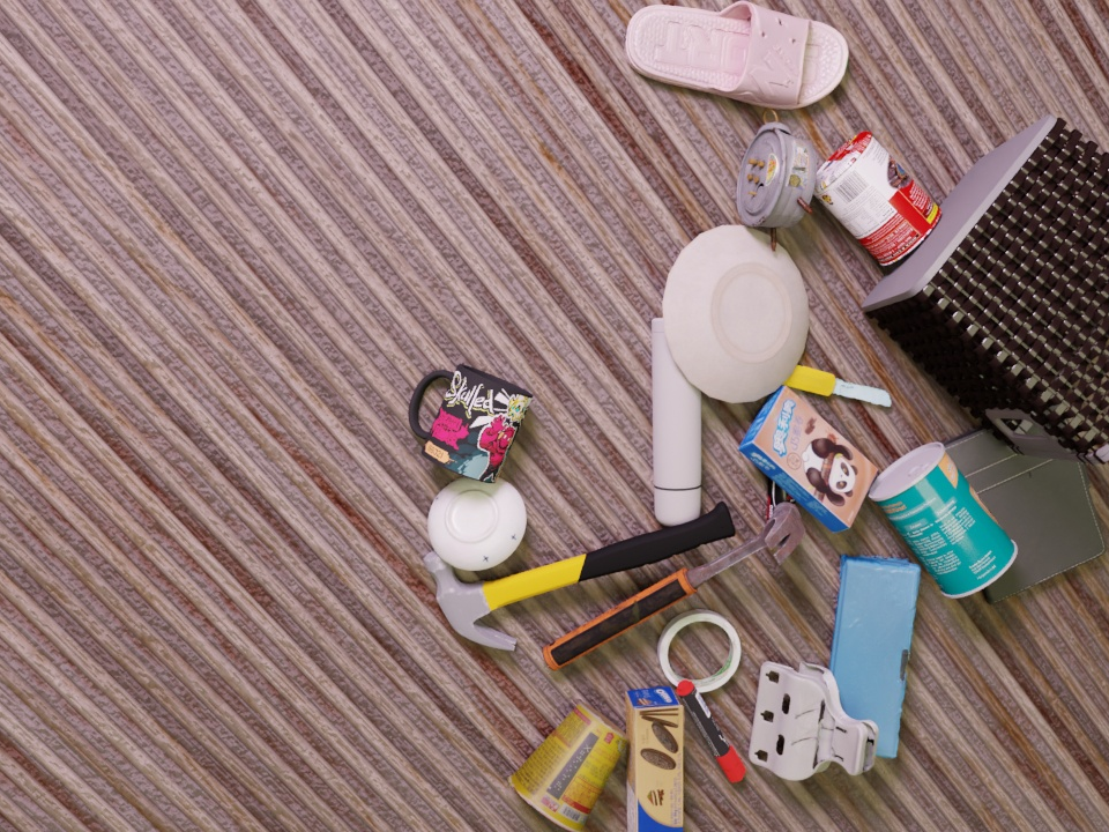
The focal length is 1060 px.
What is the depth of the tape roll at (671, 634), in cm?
120.0
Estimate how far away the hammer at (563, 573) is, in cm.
112.6
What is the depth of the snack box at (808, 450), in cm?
116.8
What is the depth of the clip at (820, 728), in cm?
120.8
